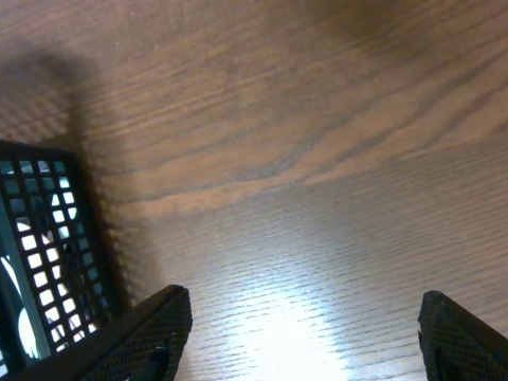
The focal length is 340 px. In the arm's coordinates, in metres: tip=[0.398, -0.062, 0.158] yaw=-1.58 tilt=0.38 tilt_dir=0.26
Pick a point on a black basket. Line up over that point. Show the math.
Black basket: at (41, 287)
Where the gripper would land: (326, 220)
Error right in the picture ≈ -0.175 m
Error up in the picture ≈ -0.036 m
Picture right, in the arm's axes = (cos(yaw), sin(yaw)) = (cos(-1.58), sin(-1.58)) = (-0.009, -1.000)
Picture up, in the arm's axes = (-sin(yaw), cos(yaw)) = (1.000, -0.009)
Move = error right × picture right + error up × picture up = -0.175 × (-0.009, -1.000) + (-0.036) × (1.000, -0.009) = (-0.034, 0.175) m
New position = tip + move = (0.398, -0.062) + (-0.034, 0.175) = (0.364, 0.113) m
Length of the move = √((-0.034)² + 0.175²) = 0.178 m
Lined up to begin with (within 0.02 m)? 0.178 ≥ 0.02, so no
